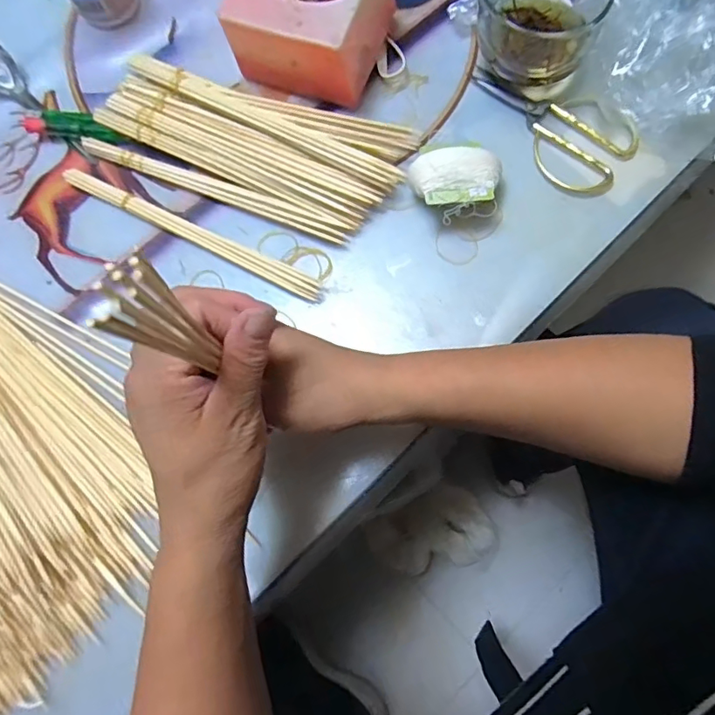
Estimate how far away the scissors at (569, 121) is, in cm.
47.9
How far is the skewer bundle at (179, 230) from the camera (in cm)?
45.4
